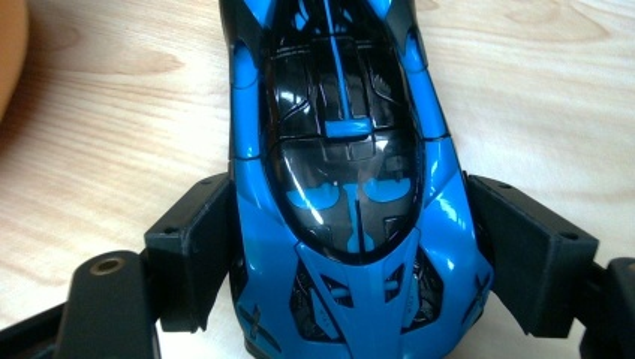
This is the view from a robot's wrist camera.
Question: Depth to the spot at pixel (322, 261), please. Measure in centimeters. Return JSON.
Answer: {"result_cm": 7.3}

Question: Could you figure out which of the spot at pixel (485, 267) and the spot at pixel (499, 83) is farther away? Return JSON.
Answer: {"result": "spot at pixel (499, 83)"}

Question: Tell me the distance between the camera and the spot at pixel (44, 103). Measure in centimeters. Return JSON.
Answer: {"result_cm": 13.6}

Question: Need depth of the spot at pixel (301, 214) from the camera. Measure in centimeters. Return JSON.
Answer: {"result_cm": 7.6}

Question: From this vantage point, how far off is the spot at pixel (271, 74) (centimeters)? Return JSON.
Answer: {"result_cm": 8.4}

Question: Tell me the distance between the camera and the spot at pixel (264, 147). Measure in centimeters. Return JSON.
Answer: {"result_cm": 8.0}

